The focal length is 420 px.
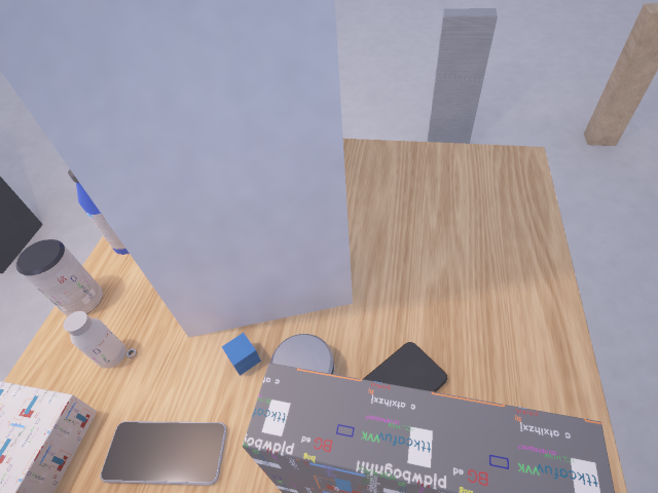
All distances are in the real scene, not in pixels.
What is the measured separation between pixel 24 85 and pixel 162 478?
0.44 metres

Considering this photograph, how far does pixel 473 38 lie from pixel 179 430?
1.75 metres

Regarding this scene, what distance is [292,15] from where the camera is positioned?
0.32 m

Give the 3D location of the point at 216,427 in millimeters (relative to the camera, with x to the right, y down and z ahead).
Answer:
(-144, 232, 533)

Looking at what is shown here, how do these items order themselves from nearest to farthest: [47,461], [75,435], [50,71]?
[50,71] < [47,461] < [75,435]

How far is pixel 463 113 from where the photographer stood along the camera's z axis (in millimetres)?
1941

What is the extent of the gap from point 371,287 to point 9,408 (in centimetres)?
50.4

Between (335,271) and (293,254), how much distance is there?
0.246 ft

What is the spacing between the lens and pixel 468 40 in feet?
5.55

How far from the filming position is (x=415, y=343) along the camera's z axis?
596 millimetres

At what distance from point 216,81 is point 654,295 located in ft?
5.71

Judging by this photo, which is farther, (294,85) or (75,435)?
(75,435)

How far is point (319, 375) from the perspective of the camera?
270 mm

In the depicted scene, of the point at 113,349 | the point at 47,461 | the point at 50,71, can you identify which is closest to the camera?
the point at 50,71

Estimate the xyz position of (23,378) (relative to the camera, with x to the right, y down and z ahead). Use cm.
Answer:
(-44.5, 19.2, 60.7)

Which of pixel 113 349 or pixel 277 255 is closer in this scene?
pixel 277 255

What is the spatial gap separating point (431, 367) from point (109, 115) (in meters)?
0.47

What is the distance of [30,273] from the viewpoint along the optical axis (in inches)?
22.71

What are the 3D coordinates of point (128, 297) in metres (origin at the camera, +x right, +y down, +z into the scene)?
(-0.331, 0.084, 0.686)

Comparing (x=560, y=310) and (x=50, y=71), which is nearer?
(x=50, y=71)

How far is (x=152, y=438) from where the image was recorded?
53.1 cm

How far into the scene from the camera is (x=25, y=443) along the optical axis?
486 mm

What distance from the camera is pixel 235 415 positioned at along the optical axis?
1.804 ft
